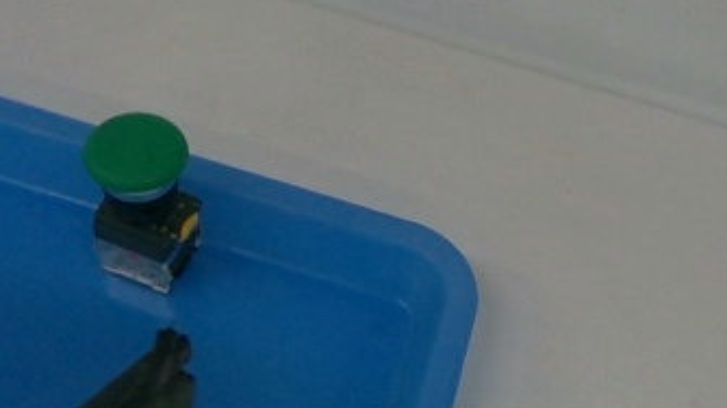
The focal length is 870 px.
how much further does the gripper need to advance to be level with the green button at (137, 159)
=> 20.1 centimetres
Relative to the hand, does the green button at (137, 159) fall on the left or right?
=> Left
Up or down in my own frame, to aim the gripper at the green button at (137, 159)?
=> Down
